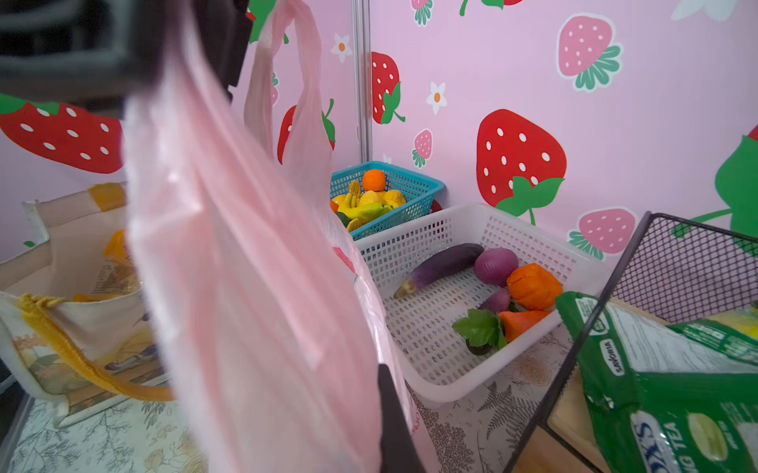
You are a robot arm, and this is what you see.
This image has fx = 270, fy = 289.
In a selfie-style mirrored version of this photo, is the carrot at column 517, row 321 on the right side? no
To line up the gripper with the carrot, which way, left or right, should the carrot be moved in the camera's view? left
